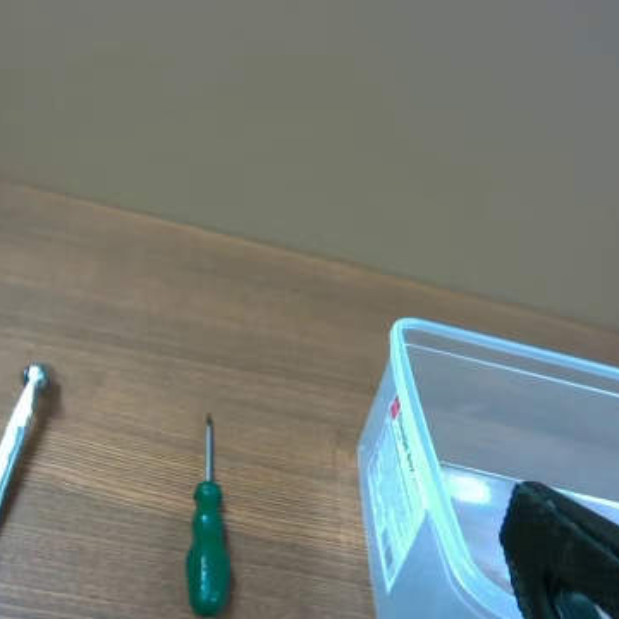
Query: From the camera's view, is it untrue that the silver wrench near <35, 375> is not to the right of the screwdriver near <207, 556>?
A: no B: yes
Result: A
Query: If we want the screwdriver near <207, 556> and the silver wrench near <35, 375> less likely to touch, which way should the screwdriver near <207, 556> be nudged sideways in the picture, right or left?
A: left B: right
Result: B
